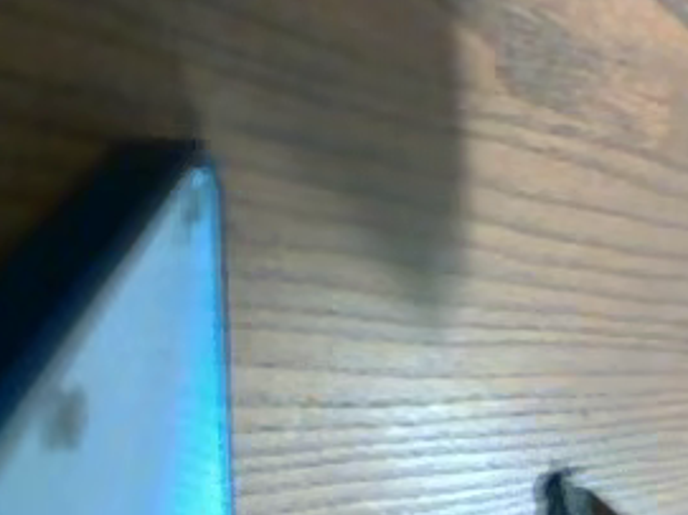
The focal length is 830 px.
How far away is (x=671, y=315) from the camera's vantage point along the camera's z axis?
166 mm

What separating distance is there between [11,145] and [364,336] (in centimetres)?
5.4

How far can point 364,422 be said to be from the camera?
11.9 centimetres

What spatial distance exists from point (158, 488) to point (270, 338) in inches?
0.88

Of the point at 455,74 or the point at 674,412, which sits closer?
the point at 455,74

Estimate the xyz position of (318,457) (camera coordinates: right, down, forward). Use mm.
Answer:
(-4, 28, 116)

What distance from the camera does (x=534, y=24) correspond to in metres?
0.103

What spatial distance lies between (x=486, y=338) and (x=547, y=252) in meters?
0.016

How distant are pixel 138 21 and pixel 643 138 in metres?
0.087

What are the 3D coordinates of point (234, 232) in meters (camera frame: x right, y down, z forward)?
(-0.012, -0.003, 0.089)

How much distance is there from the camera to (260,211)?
0.296ft

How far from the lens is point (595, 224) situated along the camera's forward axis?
13.3cm

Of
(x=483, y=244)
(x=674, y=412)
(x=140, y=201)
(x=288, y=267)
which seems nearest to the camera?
(x=140, y=201)

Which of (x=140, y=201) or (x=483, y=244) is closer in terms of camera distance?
(x=140, y=201)

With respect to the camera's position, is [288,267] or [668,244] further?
[668,244]

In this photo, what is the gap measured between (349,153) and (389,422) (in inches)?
1.83

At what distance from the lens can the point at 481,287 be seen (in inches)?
4.77

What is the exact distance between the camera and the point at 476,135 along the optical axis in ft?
0.347

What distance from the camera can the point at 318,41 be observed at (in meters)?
0.085

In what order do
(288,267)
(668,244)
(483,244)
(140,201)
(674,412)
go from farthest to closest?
(674,412), (668,244), (483,244), (288,267), (140,201)

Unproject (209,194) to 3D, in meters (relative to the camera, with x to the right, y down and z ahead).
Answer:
(-0.014, -0.006, 0.083)

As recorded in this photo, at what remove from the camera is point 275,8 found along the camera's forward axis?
8.0cm

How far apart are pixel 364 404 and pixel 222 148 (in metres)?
0.049
